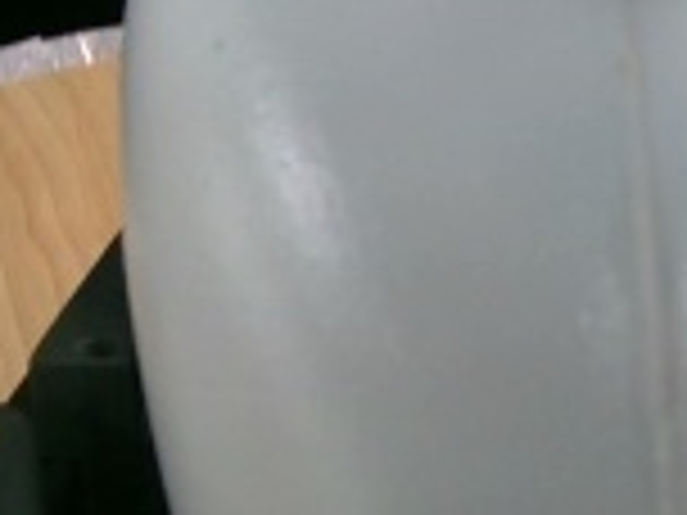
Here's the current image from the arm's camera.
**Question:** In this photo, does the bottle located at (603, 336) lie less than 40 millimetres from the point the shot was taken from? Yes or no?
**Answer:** no

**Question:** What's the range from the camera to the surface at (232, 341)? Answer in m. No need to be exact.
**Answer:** 0.06 metres

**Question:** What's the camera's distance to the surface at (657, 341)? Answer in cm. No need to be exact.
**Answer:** 6 centimetres

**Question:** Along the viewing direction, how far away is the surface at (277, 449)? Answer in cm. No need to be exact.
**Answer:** 6 centimetres

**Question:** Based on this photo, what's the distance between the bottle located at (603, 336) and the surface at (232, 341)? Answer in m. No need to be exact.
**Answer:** 0.02 metres

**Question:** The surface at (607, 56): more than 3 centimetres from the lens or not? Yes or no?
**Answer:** yes

